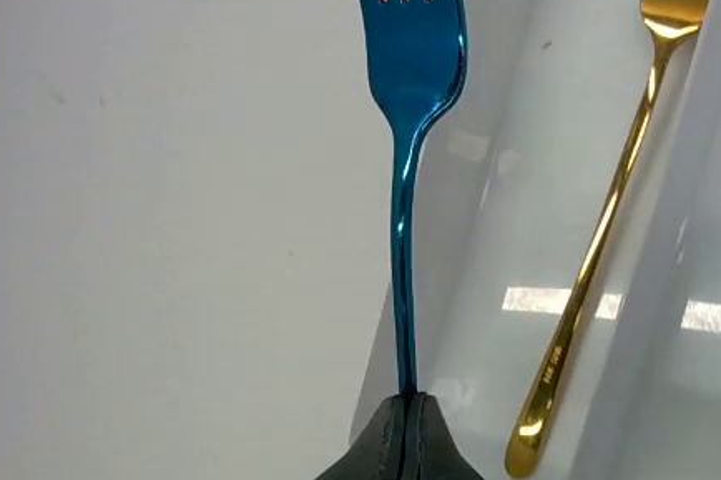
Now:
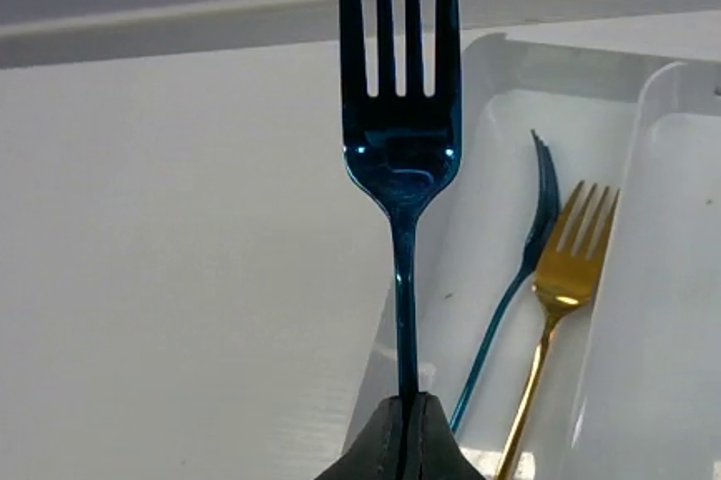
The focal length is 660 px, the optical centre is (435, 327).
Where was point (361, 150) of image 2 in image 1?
moved
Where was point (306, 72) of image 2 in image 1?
out of view
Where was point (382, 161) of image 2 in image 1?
moved
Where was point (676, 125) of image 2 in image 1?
out of view
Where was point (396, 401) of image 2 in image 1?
on the gripper
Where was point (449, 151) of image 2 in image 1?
moved
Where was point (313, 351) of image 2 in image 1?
hidden
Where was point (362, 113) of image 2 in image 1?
moved
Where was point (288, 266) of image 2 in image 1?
hidden
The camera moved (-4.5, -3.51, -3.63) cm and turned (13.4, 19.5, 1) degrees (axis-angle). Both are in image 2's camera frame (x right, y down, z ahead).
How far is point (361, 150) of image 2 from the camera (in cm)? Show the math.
Same point in image 1: it moved, so can't triangulate
Estimated depth ≈ 13.1 cm
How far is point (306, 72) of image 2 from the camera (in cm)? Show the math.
Same point in image 1: out of view, so can't triangulate
Estimated depth ≈ 33.8 cm
